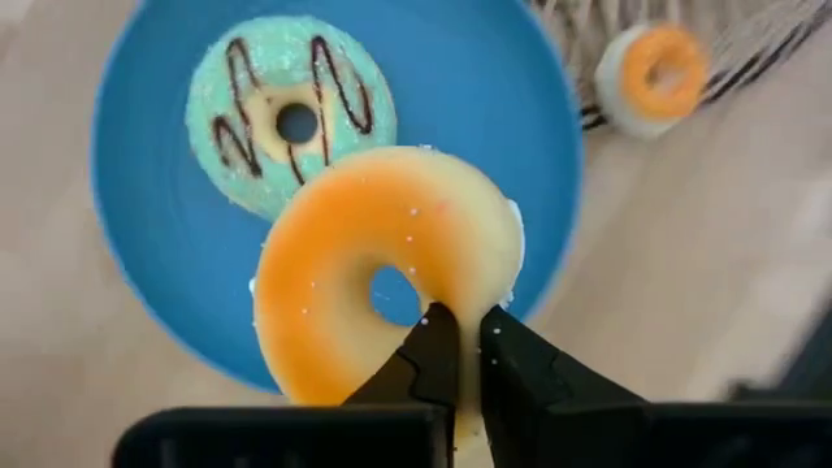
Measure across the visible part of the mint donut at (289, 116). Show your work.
Actual size ≈ 8.1 cm
Opposite edges: (196, 159), (367, 52)
Size in pixels = sqrt((367 - 196)^2 + (159 - 52)^2) = 202 px
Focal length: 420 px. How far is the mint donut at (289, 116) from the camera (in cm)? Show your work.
Depth = focal length * actual size / size in pixels = 420 * 8.1 / 202 = 16.8 cm
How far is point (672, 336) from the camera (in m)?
0.23
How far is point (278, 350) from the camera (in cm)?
11.1
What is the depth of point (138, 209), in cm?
17.9
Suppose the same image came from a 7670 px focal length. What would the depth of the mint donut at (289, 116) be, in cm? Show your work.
Depth = focal length * actual size / size in pixels = 7670 * 8.1 / 202 = 307.6 cm
